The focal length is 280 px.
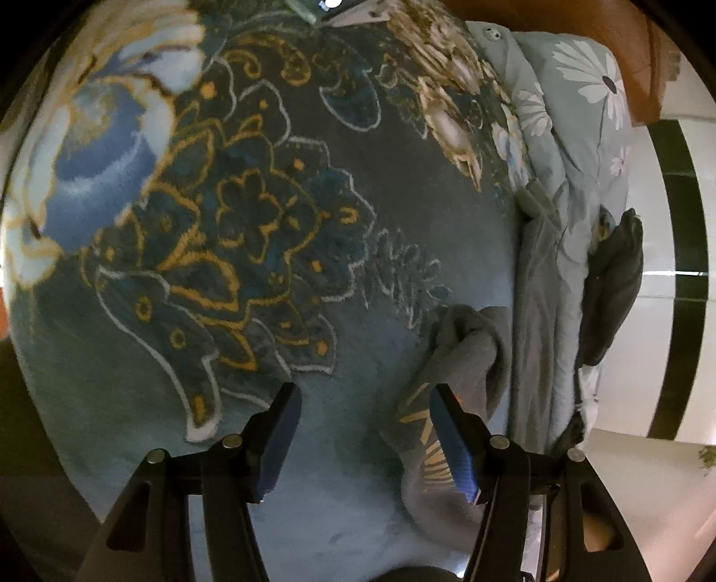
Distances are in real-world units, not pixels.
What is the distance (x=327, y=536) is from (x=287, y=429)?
4.67 inches

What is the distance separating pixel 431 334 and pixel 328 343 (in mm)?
88

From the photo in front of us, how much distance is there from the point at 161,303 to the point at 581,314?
59.0 centimetres

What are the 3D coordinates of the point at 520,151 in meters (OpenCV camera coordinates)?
(0.261, -0.263, 0.341)

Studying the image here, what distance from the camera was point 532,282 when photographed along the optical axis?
34.0cm

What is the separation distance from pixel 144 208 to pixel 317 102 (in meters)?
0.118

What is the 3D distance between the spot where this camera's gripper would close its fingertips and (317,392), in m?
0.029

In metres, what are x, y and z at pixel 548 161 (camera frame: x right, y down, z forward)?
(0.319, -0.256, 0.338)

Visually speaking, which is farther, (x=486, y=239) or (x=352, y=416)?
(x=486, y=239)

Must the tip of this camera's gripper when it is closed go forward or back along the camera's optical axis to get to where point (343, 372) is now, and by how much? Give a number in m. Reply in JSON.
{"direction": "forward", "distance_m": 0.024}

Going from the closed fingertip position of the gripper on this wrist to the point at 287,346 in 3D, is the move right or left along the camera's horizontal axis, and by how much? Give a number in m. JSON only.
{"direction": "left", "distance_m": 0.037}

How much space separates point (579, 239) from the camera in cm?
35.7

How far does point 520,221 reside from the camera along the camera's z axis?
0.319 m

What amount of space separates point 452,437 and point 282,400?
2.53 inches

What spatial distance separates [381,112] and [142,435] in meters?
0.245

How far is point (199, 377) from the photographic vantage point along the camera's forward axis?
0.107 m

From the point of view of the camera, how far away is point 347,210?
152mm

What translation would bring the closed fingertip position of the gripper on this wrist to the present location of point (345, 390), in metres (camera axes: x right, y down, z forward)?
(-0.009, 0.011, 0.025)

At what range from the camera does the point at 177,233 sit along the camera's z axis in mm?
98

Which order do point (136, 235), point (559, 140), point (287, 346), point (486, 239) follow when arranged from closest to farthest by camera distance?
point (136, 235), point (287, 346), point (486, 239), point (559, 140)

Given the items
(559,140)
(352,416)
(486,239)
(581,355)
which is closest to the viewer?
(352,416)

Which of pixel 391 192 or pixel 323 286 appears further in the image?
pixel 391 192

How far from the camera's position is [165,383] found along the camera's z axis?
9.7 cm

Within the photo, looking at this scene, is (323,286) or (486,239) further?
(486,239)

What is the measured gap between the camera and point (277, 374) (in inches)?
5.16

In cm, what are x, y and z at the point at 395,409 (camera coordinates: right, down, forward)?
(2.4, 6.8, 18.2)

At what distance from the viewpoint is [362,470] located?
16.2 centimetres
